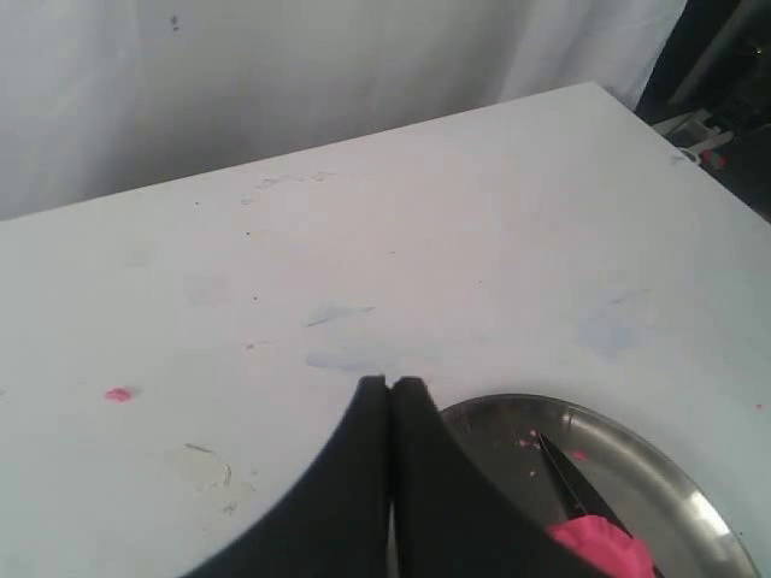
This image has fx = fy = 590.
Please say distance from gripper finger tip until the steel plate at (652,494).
331 mm
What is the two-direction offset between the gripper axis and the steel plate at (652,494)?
right: 168 mm, down: 199 mm
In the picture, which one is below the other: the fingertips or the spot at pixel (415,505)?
the spot at pixel (415,505)
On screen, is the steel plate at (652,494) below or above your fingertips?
below
